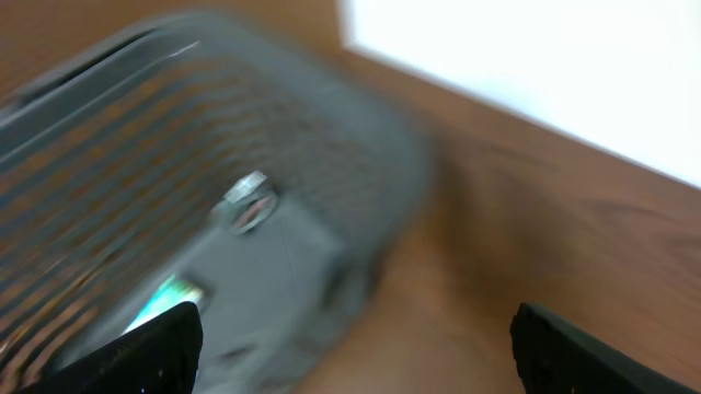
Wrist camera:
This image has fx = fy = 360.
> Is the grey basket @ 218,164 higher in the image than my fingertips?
yes
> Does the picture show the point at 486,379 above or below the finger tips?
below
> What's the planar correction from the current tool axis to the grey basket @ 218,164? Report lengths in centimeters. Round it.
left: 16, down: 8
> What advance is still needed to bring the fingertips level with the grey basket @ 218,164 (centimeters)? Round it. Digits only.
34
